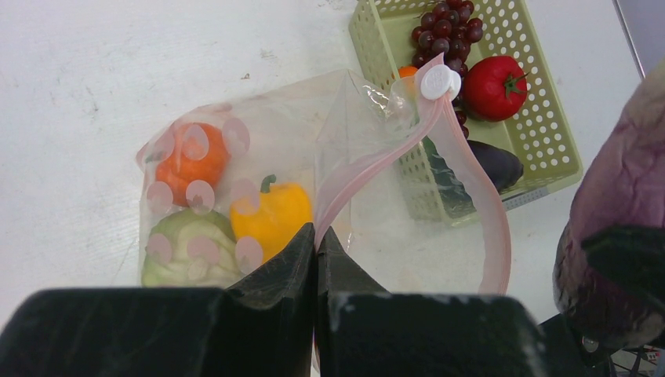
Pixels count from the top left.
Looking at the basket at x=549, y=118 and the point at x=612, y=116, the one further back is the point at x=612, y=116.
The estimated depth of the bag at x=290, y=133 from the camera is 40 centimeters.
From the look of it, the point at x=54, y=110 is 34 centimeters from the camera.
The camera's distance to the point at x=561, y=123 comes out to 41 centimeters.
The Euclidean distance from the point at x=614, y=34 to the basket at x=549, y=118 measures 32 centimeters.
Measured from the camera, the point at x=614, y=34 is 58 centimeters away.
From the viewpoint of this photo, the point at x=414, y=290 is 42 centimeters away.
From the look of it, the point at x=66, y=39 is 35 centimeters from the camera.
